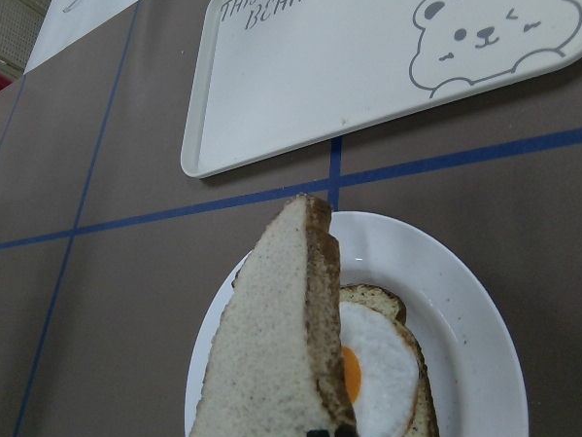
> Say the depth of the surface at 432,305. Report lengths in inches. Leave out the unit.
9.8
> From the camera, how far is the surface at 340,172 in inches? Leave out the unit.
13.9
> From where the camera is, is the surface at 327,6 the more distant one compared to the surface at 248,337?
Yes
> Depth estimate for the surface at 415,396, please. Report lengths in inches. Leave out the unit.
9.3
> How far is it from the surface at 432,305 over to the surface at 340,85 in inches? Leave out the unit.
8.5
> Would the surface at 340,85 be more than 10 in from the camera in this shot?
Yes
